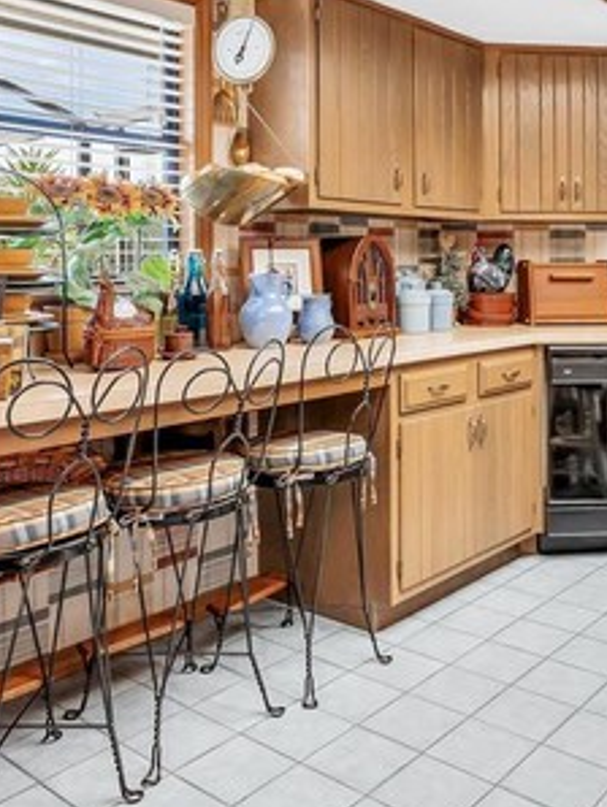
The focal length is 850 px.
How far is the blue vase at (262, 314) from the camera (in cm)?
298.4
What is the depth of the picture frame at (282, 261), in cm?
333.0
